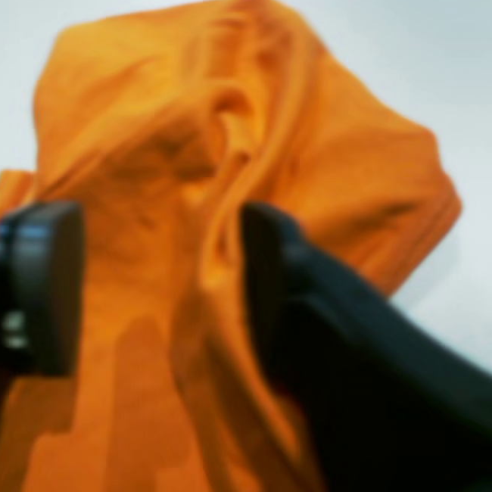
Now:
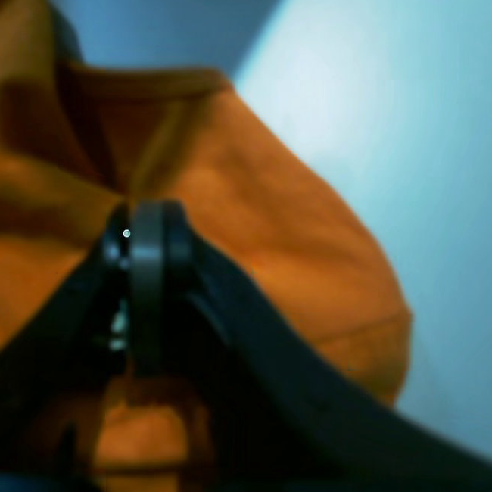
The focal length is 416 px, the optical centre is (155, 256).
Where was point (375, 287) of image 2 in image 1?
moved
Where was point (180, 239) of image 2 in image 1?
moved
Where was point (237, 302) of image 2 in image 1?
on the gripper
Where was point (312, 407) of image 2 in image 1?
on the gripper
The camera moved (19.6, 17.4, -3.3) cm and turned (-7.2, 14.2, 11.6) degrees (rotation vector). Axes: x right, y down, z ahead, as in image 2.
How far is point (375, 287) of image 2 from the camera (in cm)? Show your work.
Same point in image 1: it moved, so can't triangulate
Depth by eye ≈ 11.1 cm
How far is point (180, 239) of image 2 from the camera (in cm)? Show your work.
Same point in image 1: it moved, so can't triangulate
Depth by eye ≈ 9.1 cm
